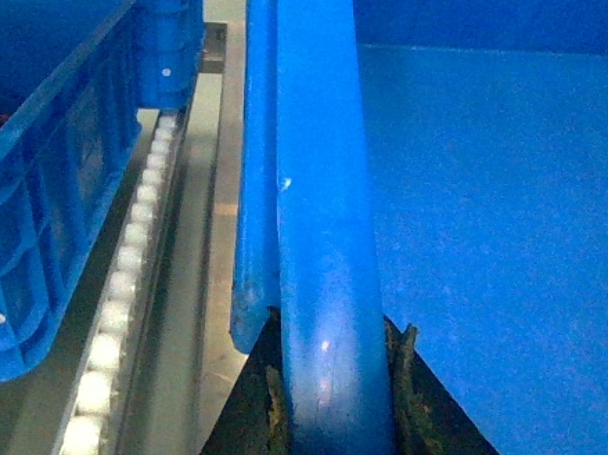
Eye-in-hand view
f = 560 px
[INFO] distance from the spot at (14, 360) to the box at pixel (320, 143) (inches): 13
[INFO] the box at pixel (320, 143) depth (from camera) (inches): 4
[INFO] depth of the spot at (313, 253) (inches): 3
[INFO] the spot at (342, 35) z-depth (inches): 4
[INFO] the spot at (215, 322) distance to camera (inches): 13
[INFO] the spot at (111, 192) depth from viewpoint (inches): 22
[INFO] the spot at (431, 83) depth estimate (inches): 12
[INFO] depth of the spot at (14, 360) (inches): 14
